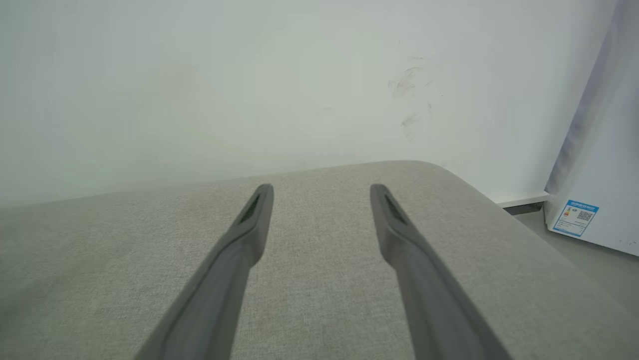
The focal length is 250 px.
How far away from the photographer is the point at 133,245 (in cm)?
27.4

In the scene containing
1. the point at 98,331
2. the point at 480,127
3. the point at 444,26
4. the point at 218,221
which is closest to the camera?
the point at 98,331

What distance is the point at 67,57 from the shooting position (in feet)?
1.47

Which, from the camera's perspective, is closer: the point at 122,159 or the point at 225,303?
the point at 225,303

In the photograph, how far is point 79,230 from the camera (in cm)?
30.6

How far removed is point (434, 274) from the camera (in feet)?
0.22

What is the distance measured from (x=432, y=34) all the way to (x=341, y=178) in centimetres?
39.8

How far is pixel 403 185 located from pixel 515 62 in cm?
50.3

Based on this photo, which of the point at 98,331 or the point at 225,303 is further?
the point at 98,331

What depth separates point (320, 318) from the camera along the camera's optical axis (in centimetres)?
19.8

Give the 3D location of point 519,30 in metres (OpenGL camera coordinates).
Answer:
(0.470, 0.344, -0.543)

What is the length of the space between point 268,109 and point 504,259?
1.622 feet

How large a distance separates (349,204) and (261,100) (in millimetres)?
339

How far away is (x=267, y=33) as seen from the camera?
1.579ft

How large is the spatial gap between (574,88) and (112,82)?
3.741 feet

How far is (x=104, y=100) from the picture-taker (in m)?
0.49

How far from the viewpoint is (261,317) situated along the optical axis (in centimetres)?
19.9

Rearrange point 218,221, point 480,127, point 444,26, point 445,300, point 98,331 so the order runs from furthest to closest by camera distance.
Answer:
point 480,127
point 444,26
point 218,221
point 98,331
point 445,300

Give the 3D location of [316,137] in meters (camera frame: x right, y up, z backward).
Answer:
(-0.005, 0.099, -0.597)

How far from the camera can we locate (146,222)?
312 mm

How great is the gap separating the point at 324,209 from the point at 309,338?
0.529 feet

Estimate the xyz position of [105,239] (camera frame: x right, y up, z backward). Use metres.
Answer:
(-0.261, -0.075, -0.286)
